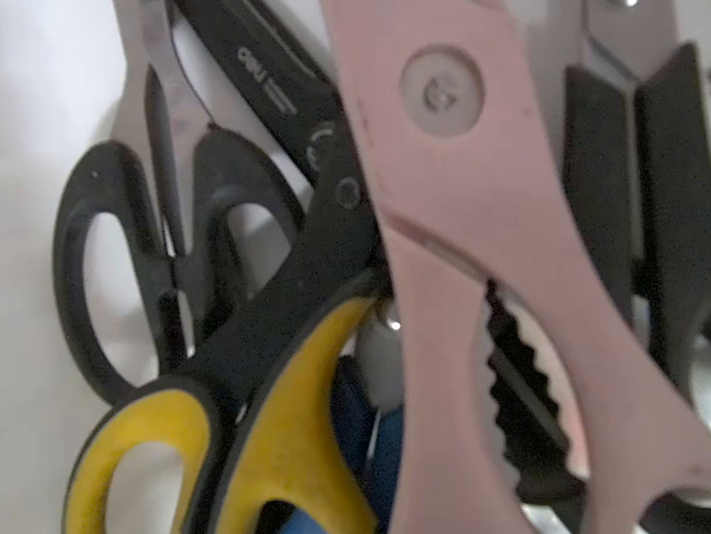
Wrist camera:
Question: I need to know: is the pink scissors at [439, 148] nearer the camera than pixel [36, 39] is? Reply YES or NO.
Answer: YES

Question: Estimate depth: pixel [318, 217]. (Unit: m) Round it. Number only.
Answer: 0.09

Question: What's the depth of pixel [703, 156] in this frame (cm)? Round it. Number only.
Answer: 9

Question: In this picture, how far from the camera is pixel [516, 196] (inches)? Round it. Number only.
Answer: 3

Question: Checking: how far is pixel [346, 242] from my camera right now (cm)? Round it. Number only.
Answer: 9

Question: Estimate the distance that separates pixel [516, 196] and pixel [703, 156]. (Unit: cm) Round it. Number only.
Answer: 3

